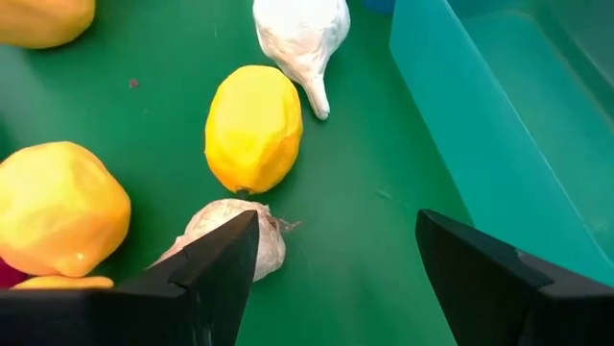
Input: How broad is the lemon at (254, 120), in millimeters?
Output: Approximately 47 millimeters.
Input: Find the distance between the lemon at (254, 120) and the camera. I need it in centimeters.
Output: 15.0 centimeters.
